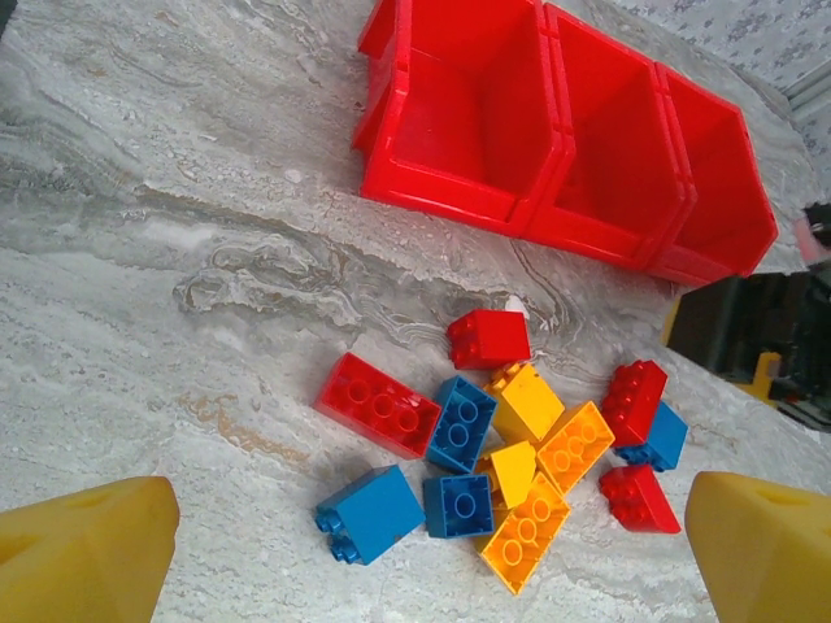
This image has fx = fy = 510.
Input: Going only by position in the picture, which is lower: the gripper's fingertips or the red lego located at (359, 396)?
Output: the gripper's fingertips
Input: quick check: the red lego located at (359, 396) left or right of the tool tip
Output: left
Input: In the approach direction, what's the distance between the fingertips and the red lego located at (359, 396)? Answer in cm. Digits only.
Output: 16.1
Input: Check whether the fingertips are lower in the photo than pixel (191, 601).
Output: no
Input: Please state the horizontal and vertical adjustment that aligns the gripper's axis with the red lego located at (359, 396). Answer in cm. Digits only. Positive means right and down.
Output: -3.7, 8.9
